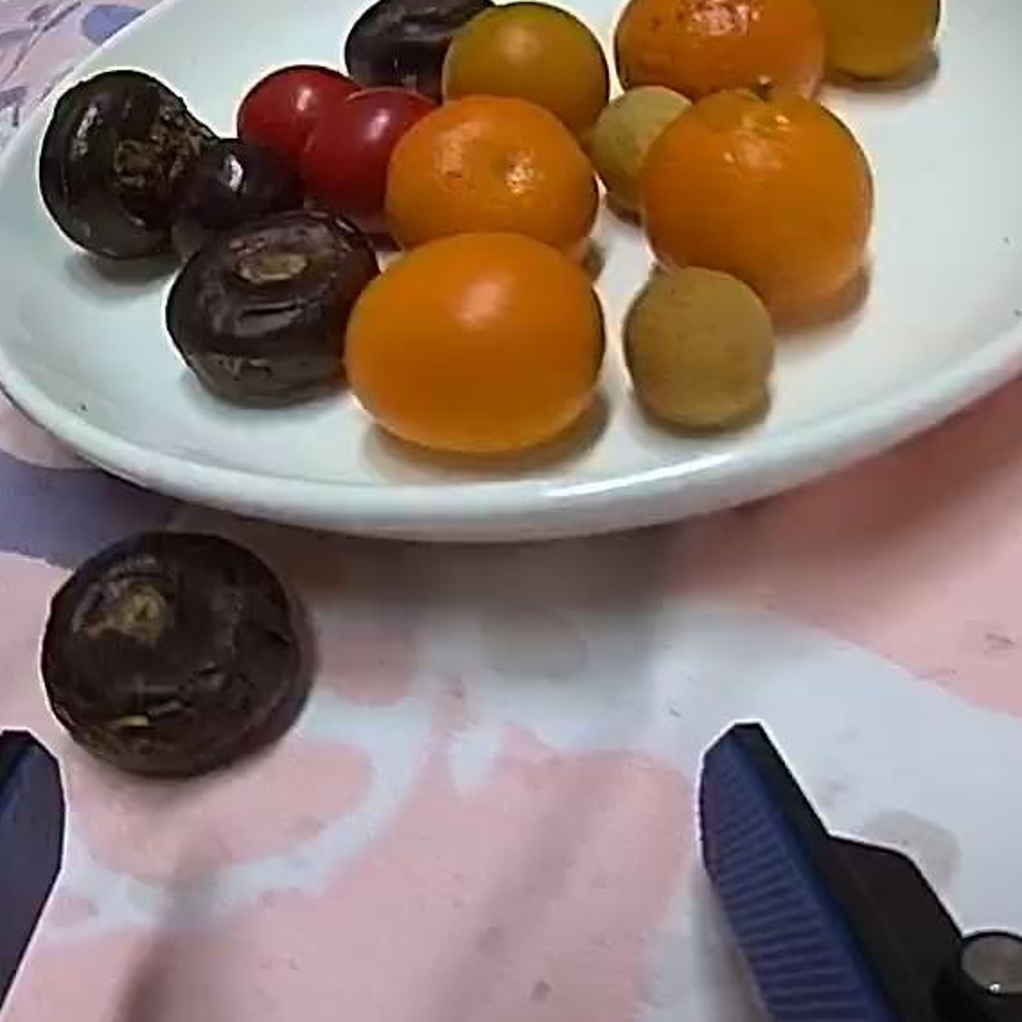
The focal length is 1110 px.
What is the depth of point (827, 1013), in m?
0.080
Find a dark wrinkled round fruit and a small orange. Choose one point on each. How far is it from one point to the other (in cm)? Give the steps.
Dark wrinkled round fruit: pixel (180, 654), depth ≈ 15.4 cm
Small orange: pixel (478, 347), depth ≈ 16.1 cm
Offset in the image plane ≈ 6.2 cm
Depth offset = 16.1 − 15.4 = 0.7 cm
Distance = √(offset in the image plane² + depth offset²) = √(6.2² + 0.7²) = 6.2 cm
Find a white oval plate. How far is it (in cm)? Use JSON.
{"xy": [1008, 167], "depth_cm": 19.3}
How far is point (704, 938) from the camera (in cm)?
12.4
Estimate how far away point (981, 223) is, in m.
0.188
